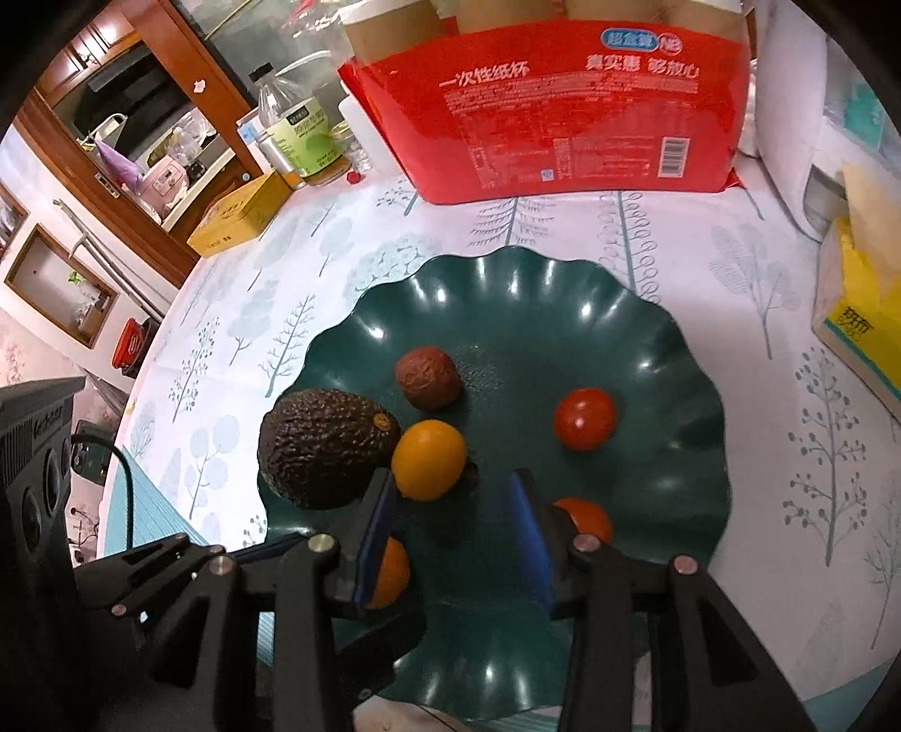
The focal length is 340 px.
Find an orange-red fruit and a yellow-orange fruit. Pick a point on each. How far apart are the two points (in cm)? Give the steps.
Orange-red fruit: at (586, 518), depth ≈ 11.8 cm
Yellow-orange fruit: at (429, 459), depth ≈ 14.1 cm
Difference in the image plane ≈ 6.4 cm
Depth difference = 14.1 - 11.8 = 2.3 cm
Straight-line distance = √(difference in the image plane² + depth difference²) = √(6.4² + 2.3²) = 6.8 cm
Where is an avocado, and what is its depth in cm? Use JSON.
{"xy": [327, 445], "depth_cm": 13.7}
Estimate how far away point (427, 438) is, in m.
0.144
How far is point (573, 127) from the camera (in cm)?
16.8
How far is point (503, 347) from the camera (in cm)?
18.4
